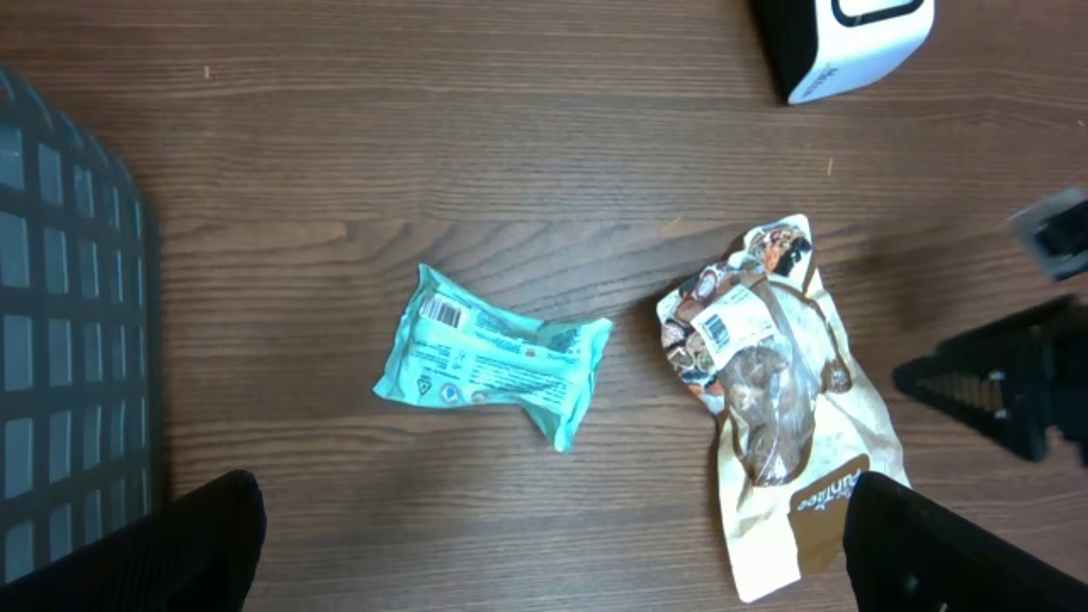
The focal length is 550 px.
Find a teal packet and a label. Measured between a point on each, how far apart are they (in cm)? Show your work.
Teal packet: pixel (478, 356), depth ≈ 32.7 cm
Label: pixel (735, 323), depth ≈ 34.6 cm
Difference across the image ≈ 15.9 cm
Depth difference = 34.6 - 32.7 = 1.9 cm
Distance = sqrt(difference across the image^2 + depth difference^2) = sqrt(15.9^2 + 1.9^2) = 16.0 cm
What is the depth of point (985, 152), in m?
0.432
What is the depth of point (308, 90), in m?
0.354
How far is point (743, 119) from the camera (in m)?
0.401
